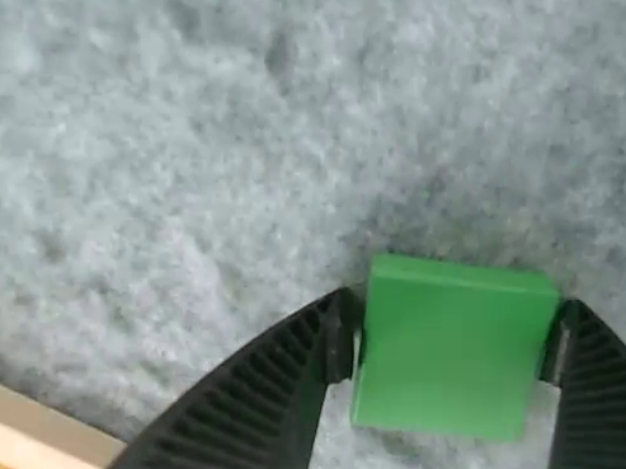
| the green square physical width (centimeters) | 3.6 |
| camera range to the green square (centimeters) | 11.2 |
